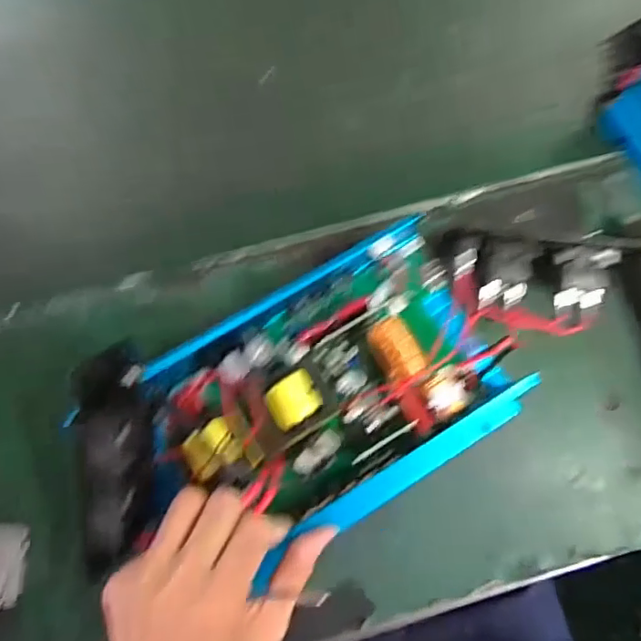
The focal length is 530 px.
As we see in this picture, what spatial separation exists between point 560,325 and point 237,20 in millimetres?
1019

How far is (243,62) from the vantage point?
119.4 cm

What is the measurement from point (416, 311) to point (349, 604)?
0.672 feet

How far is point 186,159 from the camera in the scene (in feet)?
4.620

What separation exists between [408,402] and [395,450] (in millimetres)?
32

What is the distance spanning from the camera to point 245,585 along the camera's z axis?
268 mm

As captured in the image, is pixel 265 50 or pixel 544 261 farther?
pixel 265 50

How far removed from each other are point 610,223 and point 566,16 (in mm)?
1251

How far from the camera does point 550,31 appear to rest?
1.392m

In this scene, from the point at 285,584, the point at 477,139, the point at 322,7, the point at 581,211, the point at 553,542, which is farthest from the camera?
the point at 477,139

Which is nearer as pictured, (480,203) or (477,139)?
(480,203)

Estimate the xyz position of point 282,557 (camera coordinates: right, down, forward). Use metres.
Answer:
(-0.022, 0.135, 0.300)

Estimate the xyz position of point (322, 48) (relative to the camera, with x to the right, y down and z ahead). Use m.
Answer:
(0.004, -0.620, 1.211)

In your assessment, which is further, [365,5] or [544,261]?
[365,5]

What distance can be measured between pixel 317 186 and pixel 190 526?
3.952 ft

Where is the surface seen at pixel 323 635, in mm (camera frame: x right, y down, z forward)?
(2, 204, 341)

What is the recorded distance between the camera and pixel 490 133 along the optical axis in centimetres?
155.6

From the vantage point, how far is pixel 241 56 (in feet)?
3.876

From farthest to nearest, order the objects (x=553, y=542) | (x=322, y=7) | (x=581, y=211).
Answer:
1. (x=322, y=7)
2. (x=581, y=211)
3. (x=553, y=542)

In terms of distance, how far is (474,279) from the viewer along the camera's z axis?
0.394 metres

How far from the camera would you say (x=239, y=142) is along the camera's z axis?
1.248 metres

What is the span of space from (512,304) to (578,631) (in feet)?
3.185

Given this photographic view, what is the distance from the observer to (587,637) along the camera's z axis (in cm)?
103.5
